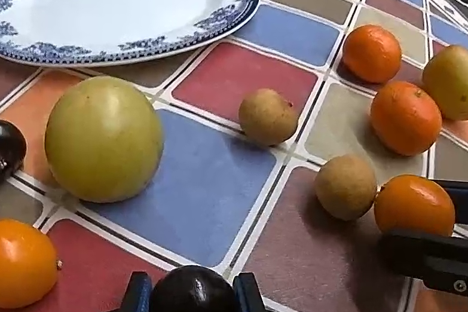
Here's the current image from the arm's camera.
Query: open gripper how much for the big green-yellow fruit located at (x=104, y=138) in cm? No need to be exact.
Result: 5 cm
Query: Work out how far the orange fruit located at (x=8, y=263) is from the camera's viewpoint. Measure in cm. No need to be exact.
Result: 11 cm
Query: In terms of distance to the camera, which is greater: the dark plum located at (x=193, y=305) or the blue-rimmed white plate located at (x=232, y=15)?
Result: the blue-rimmed white plate
